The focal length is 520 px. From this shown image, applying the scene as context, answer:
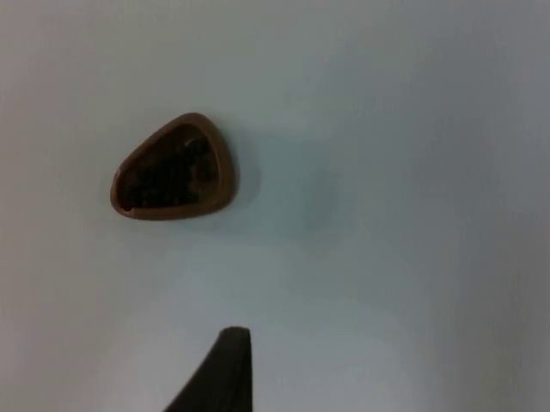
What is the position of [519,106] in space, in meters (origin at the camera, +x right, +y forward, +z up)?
(0.167, 0.359, 0.078)

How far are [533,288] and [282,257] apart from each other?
0.540 ft

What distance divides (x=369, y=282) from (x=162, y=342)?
15.5 centimetres

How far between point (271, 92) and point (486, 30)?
15.8 cm

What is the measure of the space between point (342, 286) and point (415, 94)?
0.479ft

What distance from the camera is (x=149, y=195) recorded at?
0.390 meters

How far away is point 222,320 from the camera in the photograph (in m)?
0.376

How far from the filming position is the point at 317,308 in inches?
14.31

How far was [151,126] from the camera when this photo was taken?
41.2cm

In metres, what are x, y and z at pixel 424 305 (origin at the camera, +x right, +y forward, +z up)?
(0.100, 0.350, -0.057)

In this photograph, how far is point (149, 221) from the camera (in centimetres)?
40.0

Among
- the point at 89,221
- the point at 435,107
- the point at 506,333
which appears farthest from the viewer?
the point at 89,221

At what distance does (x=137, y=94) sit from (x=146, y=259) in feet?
0.436

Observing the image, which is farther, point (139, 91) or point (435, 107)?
point (139, 91)

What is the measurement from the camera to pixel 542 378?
0.329m

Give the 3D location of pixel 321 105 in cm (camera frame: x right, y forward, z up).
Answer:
(3.5, 38.8, 8.6)

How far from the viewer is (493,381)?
1.096 feet

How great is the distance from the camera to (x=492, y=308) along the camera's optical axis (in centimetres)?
34.1

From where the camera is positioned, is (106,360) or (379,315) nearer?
(379,315)

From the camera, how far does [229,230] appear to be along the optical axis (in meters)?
0.386

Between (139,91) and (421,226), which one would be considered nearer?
(421,226)

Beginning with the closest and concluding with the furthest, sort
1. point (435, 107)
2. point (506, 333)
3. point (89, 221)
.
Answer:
point (506, 333) → point (435, 107) → point (89, 221)

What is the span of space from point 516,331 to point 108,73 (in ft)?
1.173
